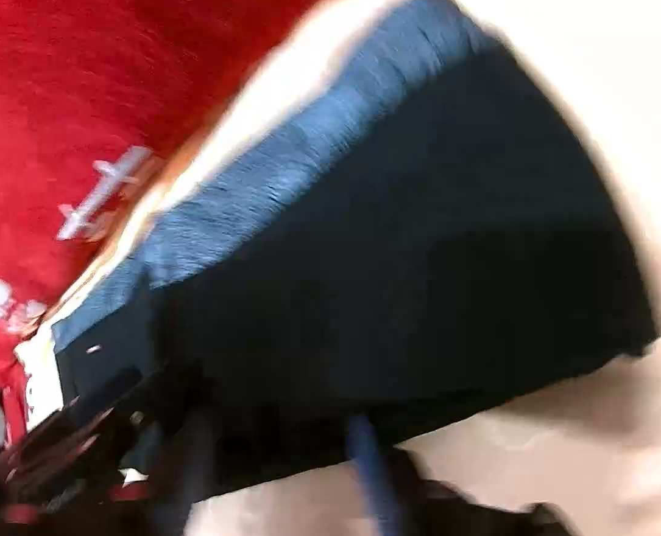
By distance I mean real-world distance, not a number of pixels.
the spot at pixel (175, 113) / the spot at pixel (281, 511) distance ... 273 millimeters
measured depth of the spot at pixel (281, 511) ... 167 millimeters
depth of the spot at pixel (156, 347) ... 233 millimeters
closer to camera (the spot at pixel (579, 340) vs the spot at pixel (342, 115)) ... the spot at pixel (579, 340)
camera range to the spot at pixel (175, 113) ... 245 millimeters
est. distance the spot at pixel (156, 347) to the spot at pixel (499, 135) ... 237 millimeters
